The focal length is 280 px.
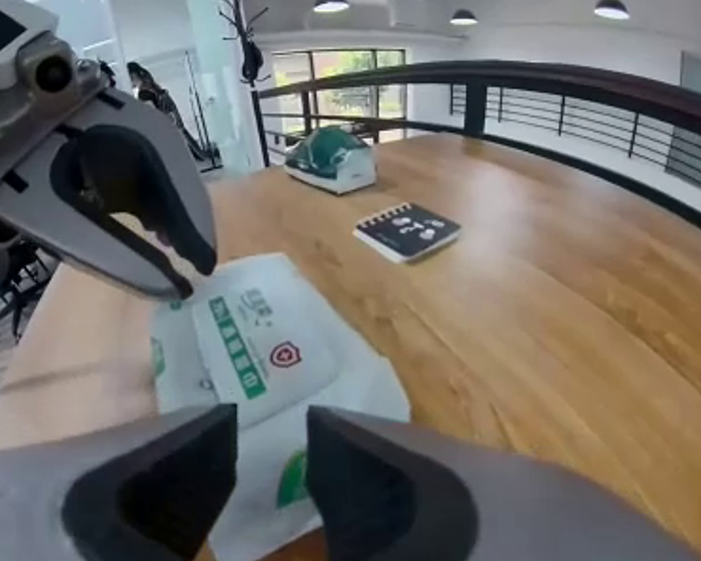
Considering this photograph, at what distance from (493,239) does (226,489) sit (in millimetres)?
334

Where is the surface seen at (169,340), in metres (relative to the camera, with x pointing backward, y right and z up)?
(-0.159, -0.115, -0.041)

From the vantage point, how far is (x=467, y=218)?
14.24 inches

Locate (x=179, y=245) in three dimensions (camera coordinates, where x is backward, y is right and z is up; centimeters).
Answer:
(-12.1, -8.2, 1.7)

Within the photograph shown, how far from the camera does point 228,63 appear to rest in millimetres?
2002

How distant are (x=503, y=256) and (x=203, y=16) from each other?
3.086 m

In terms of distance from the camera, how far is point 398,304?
239 mm

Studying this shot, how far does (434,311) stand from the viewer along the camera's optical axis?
0.758 feet

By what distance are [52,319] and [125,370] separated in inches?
6.56

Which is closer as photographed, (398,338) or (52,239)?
(52,239)

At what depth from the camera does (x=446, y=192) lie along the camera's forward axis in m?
0.436

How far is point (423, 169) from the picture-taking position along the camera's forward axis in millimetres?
534

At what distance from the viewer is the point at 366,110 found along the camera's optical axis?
558.2 centimetres

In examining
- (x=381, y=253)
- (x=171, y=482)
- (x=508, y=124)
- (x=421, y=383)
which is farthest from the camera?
(x=508, y=124)

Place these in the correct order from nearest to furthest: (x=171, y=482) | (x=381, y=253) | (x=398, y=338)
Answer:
(x=171, y=482)
(x=398, y=338)
(x=381, y=253)

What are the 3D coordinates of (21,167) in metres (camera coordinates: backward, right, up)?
(-0.068, -0.142, 0.051)

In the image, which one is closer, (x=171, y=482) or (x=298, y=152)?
(x=171, y=482)

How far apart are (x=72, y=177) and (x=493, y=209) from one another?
44.6 centimetres

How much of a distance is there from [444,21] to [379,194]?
692.0 cm

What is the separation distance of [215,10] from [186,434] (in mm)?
3003

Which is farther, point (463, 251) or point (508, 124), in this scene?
point (508, 124)

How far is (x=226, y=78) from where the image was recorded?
214.1 cm

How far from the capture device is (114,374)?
0.575 ft
